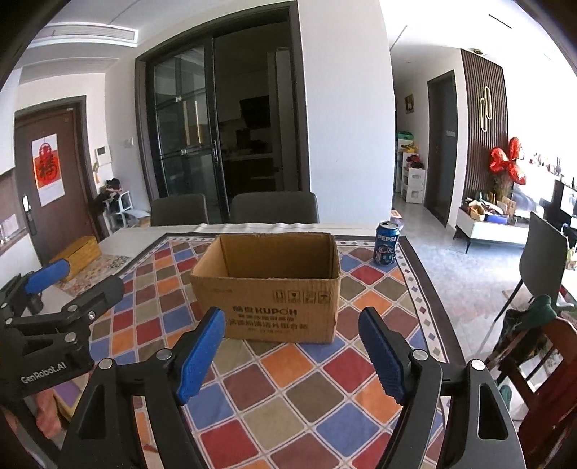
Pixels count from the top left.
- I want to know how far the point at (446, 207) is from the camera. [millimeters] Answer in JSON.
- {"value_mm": 2489}
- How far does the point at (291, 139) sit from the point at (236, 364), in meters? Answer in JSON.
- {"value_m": 1.543}
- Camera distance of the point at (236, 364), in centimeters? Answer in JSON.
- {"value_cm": 33.2}
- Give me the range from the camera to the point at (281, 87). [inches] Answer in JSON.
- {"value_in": 52.2}
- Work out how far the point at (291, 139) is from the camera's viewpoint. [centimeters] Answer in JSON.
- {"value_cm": 150.5}
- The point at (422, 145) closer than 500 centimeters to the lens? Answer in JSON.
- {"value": true}
